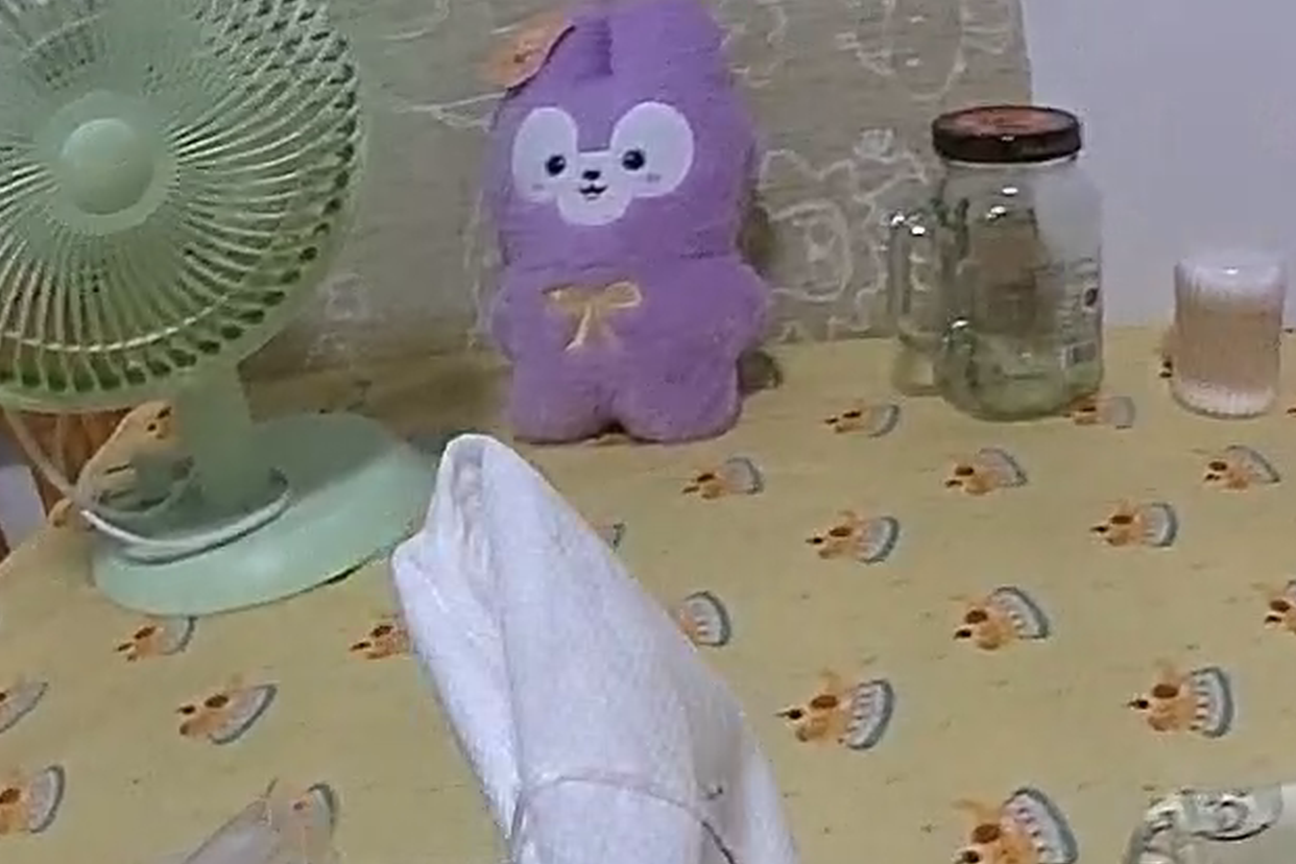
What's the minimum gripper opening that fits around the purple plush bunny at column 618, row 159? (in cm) Around 12.2 cm
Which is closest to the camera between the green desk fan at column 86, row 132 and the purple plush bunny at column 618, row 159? The green desk fan
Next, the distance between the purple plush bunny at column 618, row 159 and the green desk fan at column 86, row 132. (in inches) Around 10.5 in
